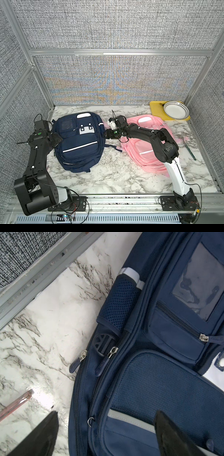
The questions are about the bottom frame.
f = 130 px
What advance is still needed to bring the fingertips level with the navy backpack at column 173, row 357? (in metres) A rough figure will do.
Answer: about 0.10 metres
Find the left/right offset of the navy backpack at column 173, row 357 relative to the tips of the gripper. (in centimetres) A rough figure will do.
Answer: 11 centimetres right
